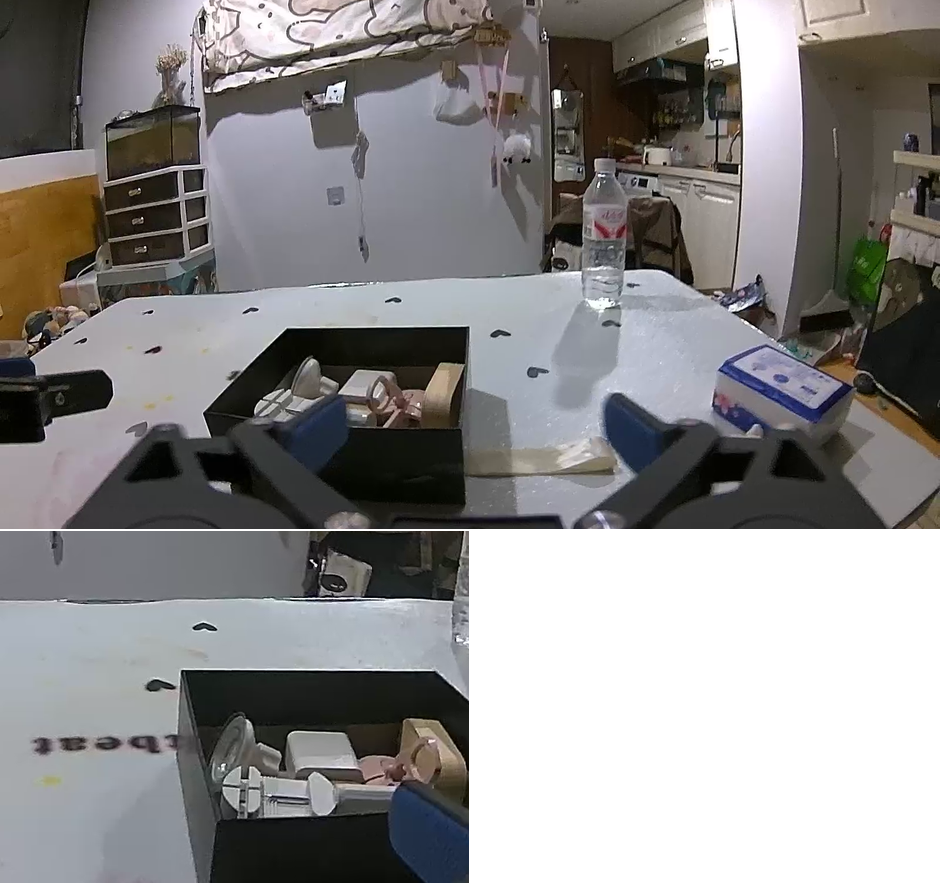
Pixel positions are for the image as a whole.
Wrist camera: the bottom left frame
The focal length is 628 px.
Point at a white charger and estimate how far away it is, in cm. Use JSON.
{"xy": [322, 752], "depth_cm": 40.7}
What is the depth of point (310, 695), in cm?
44.6
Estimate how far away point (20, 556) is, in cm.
131.7
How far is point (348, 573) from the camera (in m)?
1.374
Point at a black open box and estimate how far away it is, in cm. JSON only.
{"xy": [360, 855], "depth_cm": 28.5}
